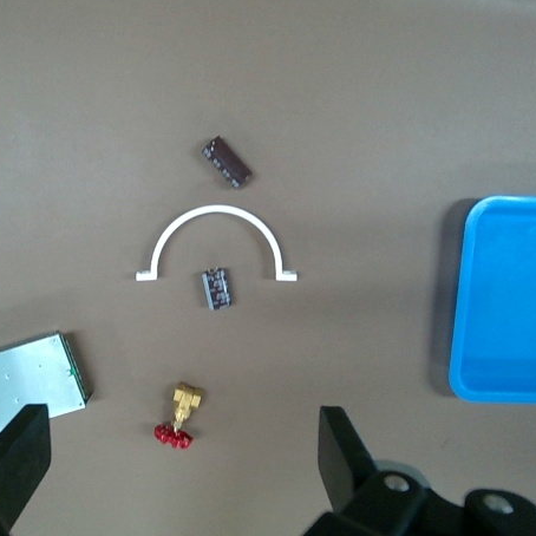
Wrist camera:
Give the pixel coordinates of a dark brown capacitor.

(226, 164)

